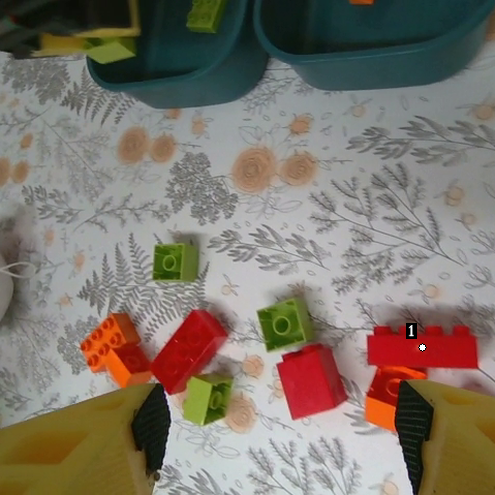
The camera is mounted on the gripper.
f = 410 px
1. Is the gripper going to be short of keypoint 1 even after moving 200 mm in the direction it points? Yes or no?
no
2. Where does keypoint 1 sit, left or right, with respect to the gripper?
right
